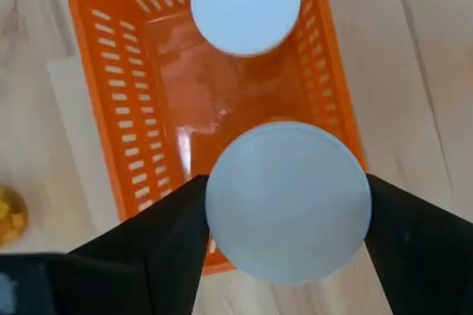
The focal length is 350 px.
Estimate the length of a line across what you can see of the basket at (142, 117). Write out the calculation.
Real size ≈ 11.2 cm
Opposite edges: (89, 92), (335, 36)
Size in the image = √((335 - 89)² + (92 - 36)²) = 252 px
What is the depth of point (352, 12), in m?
0.208
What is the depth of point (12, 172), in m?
0.221
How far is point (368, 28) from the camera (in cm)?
20.8
